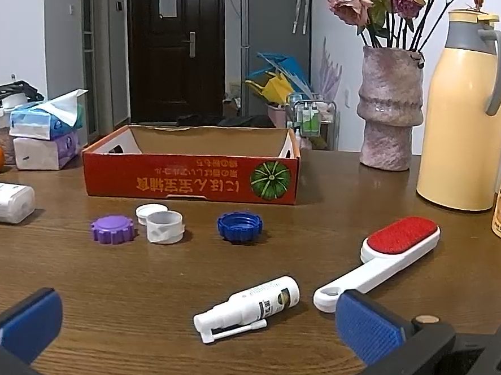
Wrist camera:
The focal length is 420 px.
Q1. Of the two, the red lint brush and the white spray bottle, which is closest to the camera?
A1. the white spray bottle

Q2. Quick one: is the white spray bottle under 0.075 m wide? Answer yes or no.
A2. yes

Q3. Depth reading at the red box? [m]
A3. 0.610 m

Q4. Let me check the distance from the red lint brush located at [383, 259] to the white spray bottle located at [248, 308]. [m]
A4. 0.161 m

